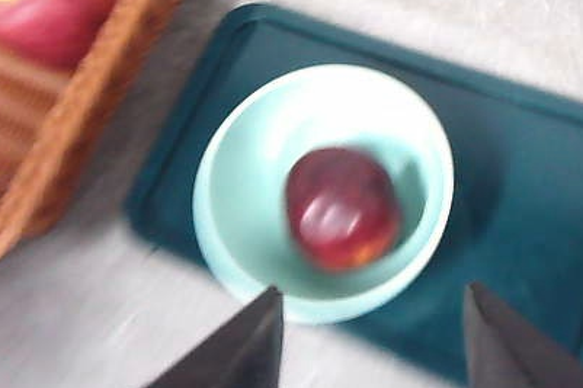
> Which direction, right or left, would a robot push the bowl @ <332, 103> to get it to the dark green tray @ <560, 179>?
Right.
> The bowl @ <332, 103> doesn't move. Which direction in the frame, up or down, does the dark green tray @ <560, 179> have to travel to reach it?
Up.
